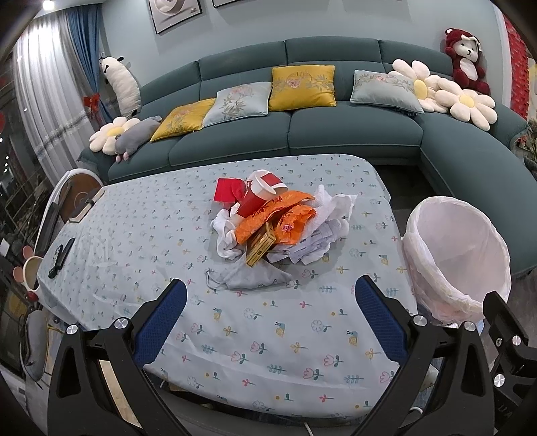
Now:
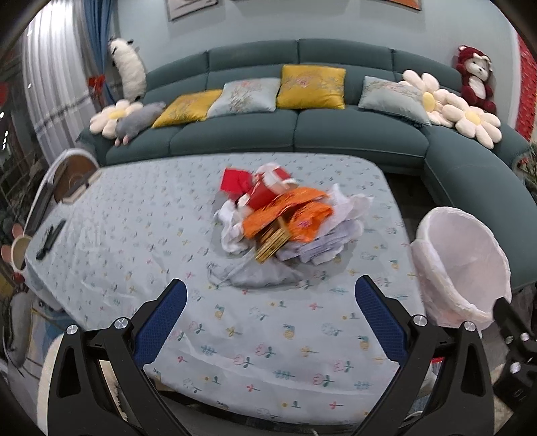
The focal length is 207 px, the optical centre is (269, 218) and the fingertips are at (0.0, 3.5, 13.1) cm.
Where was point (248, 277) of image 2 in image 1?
[242, 280]
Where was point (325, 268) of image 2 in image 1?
[314, 267]
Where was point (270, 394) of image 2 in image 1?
[264, 387]
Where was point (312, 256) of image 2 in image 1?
[301, 256]
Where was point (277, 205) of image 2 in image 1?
[265, 211]
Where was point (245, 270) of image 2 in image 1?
[239, 274]
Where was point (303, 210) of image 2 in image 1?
[289, 213]
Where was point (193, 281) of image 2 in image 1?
[193, 287]
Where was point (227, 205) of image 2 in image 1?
[221, 214]
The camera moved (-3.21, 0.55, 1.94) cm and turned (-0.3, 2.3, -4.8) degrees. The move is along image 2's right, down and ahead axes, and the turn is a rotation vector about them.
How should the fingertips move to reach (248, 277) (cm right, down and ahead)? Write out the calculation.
Same point in image 1: (242, 280)
Lens distortion: small
Without the rotation = (242, 280) rotated by (0.3, -2.3, 4.8) degrees = (228, 276)
Disparity in x = 228 - 248 = -20 px
Pixels from centre = 228 - 269 = -41 px
Depth = (focal length × move right - pixels from centre × move ahead) / disparity = (207 × (-3.21) - (-41) × 1.94) / (-20) = (-664.47 - (-79.54)) / (-20) = -584.93 / (-20) = 29.2 cm
Right of the camera ≈ -3.0 cm
Down from the camera ≈ 8.6 cm
Offset = (right, down, depth) - fingertips = (-3.0, 8.6, 29.2) - (0.0, 3.5, 13.1) = (-3.0, 5.1, 16.1) cm
Between the fingers? no
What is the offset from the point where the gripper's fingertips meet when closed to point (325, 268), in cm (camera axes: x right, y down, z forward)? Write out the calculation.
Same point in image 1: (314, 267)
Lens distortion: small
Without the rotation = (314, 267) rotated by (0.3, -2.3, 4.8) degrees = (301, 269)
Disparity in x = 301 - 325 = -24 px
Pixels from centre = 301 - 269 = 32 px
Depth = (focal length × move right - pixels from centre × move ahead) / disparity = (207 × (-3.21) - 32 × 1.94) / (-24) = (-664.47 - 62.08) / (-24) = -726.55 / (-24) = 30.3 cm
Right of the camera ≈ 8.6 cm
Down from the camera ≈ 7.7 cm
Offset = (right, down, depth) - fingertips = (8.6, 7.7, 30.3) - (0.0, 3.5, 13.1) = (8.6, 4.2, 17.2) cm
Between the fingers? no
